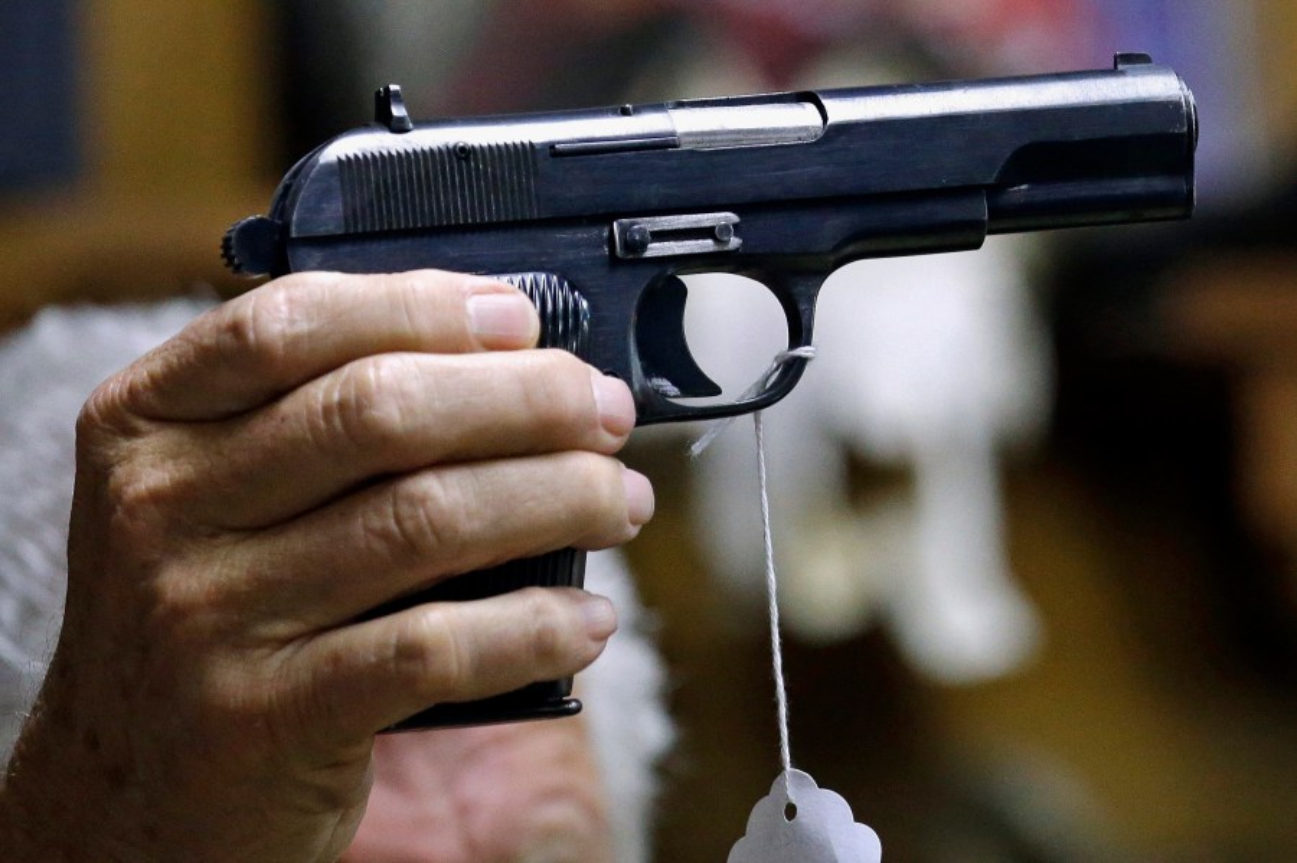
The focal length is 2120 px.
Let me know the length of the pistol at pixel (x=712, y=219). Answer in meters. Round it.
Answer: about 0.19 meters
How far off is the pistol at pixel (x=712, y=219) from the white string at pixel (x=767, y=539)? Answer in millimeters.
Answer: about 66 millimeters
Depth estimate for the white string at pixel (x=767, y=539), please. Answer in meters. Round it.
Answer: about 0.43 meters
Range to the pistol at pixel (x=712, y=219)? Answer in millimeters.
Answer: about 418 millimeters
